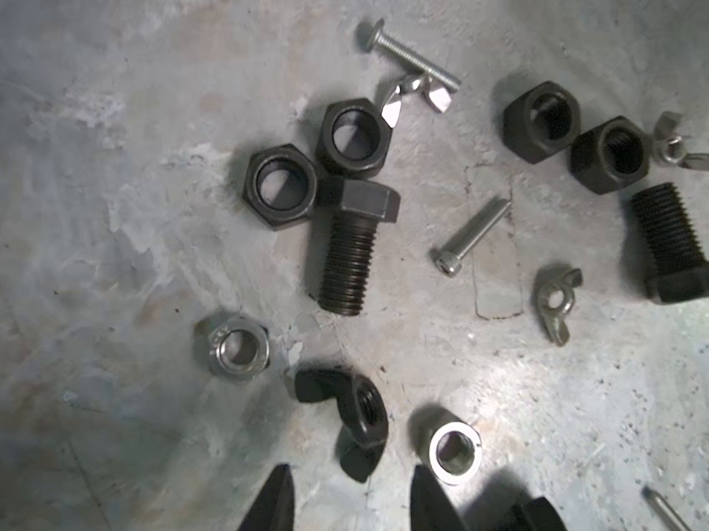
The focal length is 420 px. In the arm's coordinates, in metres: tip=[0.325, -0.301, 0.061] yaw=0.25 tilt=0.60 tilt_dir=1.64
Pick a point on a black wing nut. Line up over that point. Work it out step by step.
Black wing nut: at (364, 410)
Where the gripper would land: (341, 426)
Gap right in the image ≈ 0.007 m
Gap up in the image ≈ 0.003 m
Image right, in the arm's axes = (cos(yaw), sin(yaw)) = (cos(0.25), sin(0.25)) = (0.969, 0.247)
Image up, in the arm's axes = (-sin(yaw), cos(yaw)) = (-0.247, 0.969)
Move = gap right × image right + gap up × image up = 0.007 × (0.969, 0.247) + 0.003 × (-0.247, 0.969) = (0.006, 0.005) m
Goal = tip + move = (0.325, -0.301) + (0.006, 0.005) = (0.331, -0.296) m
Distance to move = √(0.006² + 0.005²) = 0.008 m
Lined up before moving (within 0.02 m)? 0.008 < 0.02, so yes
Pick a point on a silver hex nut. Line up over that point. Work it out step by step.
Silver hex nut: at (454, 450)
Where the gripper would land: (341, 426)
Gap right in the image ≈ 0.042 m
Gap up in the image ≈ -0.014 m
Image right, in the arm's axes = (cos(yaw), sin(yaw)) = (cos(0.25), sin(0.25)) = (0.969, 0.247)
Image up, in the arm's axes = (-sin(yaw), cos(yaw)) = (-0.247, 0.969)
Move = gap right × image right + gap up × image up = 0.042 × (0.969, 0.247) + (-0.014) × (-0.247, 0.969) = (0.044, -0.003) m
Goal = tip + move = (0.325, -0.301) + (0.044, -0.003) = (0.369, -0.304) m
Distance to move = √(0.044² + (-0.003)²) = 0.044 m
Lined up before moving (within 0.02 m)? 0.044 ≥ 0.02, so no
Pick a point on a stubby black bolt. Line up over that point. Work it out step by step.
Stubby black bolt: at (348, 248)
Where the gripper would land: (341, 426)
Gap right in the image ≈ 0.002 m
Gap up in the image ≈ 0.051 m
Image right, in the arm's axes = (cos(yaw), sin(yaw)) = (cos(0.25), sin(0.25)) = (0.969, 0.247)
Image up, in the arm's axes = (-sin(yaw), cos(yaw)) = (-0.247, 0.969)
Move = gap right × image right + gap up × image up = 0.002 × (0.969, 0.247) + 0.051 × (-0.247, 0.969) = (-0.011, 0.050) m
Goal = tip + move = (0.325, -0.301) + (-0.011, 0.050) = (0.314, -0.251) m
Distance to move = √((-0.011)² + 0.050²) = 0.051 m
Lined up before moving (within 0.02 m)? 0.051 ≥ 0.02, so no
